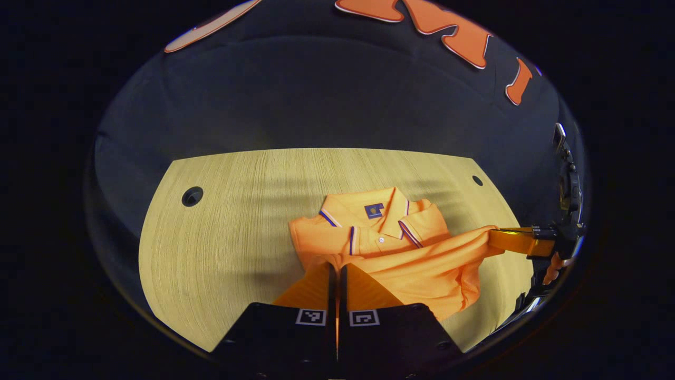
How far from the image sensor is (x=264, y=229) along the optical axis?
26.5cm

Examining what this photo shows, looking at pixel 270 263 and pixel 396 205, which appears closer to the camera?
pixel 270 263

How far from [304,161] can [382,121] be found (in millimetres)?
212

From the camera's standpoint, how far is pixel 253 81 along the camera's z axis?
0.679 feet

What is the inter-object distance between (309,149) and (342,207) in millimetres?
199

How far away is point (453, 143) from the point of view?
453mm

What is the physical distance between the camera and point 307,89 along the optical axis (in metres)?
0.25

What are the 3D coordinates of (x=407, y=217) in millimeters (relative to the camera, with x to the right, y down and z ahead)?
(136, 52, 307)

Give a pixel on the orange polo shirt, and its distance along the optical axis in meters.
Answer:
[416, 264], 0.204 meters

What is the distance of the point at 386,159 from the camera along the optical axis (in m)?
0.43

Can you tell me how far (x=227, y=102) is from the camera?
0.23 m

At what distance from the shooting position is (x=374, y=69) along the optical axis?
0.23 m

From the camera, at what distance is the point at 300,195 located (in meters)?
0.32

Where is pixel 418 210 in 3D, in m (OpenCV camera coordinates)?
(0.173, 0.041, 0.330)

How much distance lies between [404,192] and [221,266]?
41.0 centimetres

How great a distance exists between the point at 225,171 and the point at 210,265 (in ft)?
0.78
